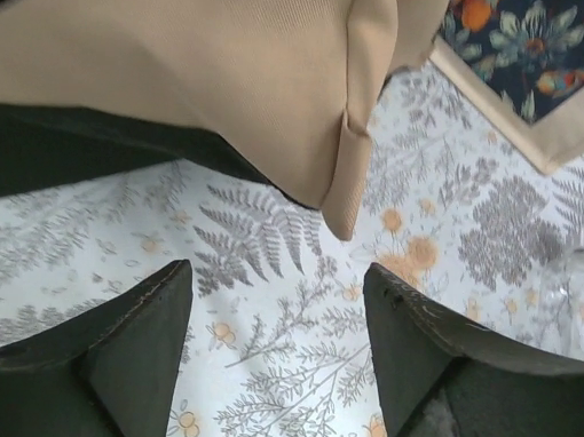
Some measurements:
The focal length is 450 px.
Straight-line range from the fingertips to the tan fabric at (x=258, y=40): 2.9 in.
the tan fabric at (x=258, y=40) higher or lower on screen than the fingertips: Higher.
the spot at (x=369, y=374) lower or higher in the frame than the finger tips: Lower.
